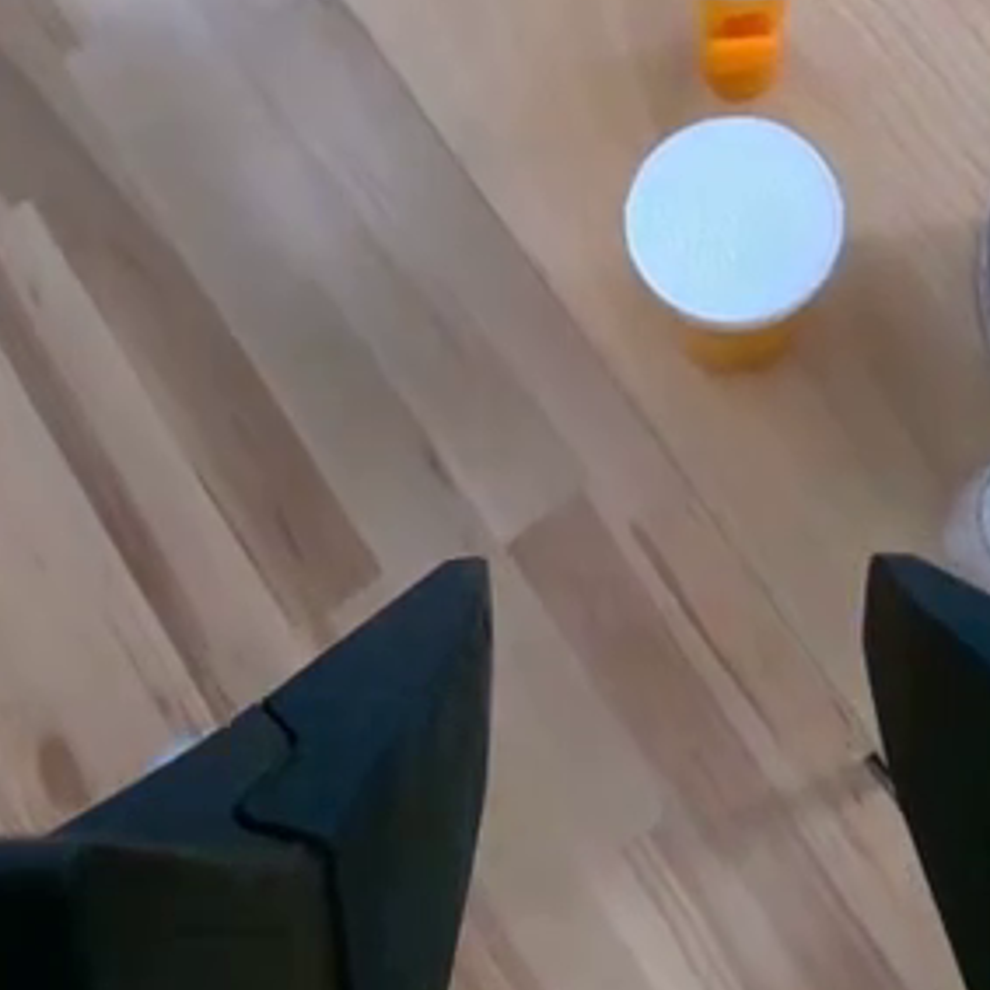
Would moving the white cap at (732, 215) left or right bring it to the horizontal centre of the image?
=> Left.
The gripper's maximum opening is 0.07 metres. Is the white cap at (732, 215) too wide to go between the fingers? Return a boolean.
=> False
